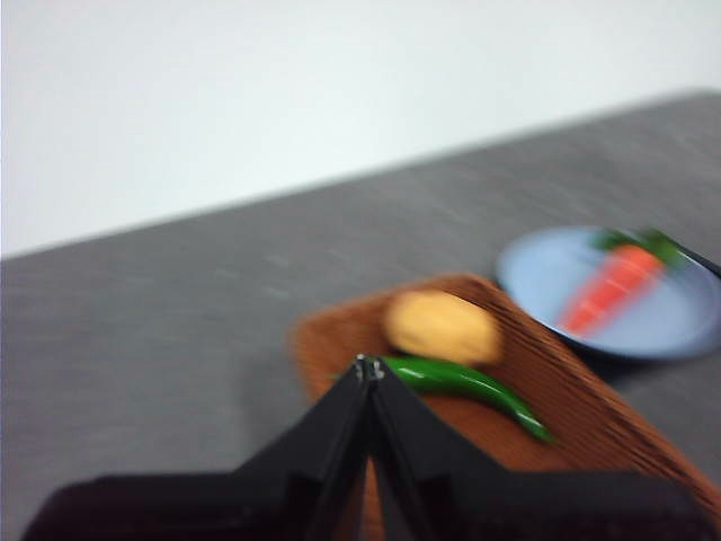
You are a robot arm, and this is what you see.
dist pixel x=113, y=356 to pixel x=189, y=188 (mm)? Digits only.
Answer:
321
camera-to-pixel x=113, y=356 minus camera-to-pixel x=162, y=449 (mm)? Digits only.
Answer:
106
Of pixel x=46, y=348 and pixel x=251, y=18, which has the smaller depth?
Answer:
pixel x=46, y=348
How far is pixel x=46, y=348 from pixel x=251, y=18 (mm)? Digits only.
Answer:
484
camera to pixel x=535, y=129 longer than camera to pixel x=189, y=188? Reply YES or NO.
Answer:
YES
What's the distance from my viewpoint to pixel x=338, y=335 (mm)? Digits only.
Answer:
462
